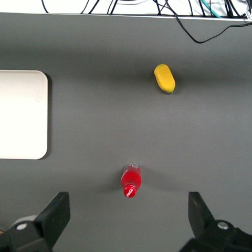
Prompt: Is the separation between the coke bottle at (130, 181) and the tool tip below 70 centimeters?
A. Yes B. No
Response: A.

